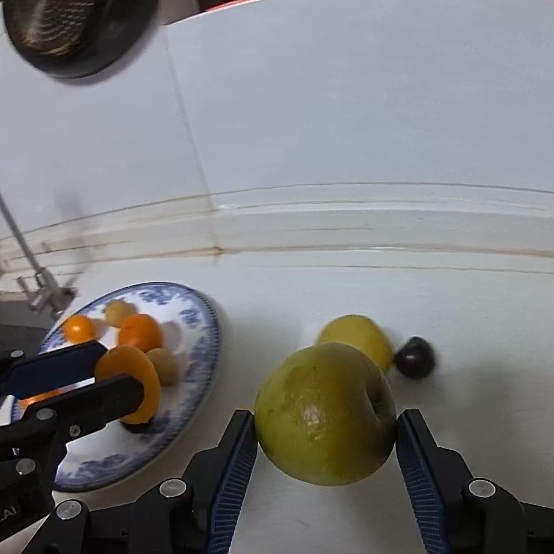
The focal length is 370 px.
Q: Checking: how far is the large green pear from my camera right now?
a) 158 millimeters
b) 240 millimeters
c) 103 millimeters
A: c
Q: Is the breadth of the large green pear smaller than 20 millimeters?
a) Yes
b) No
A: b
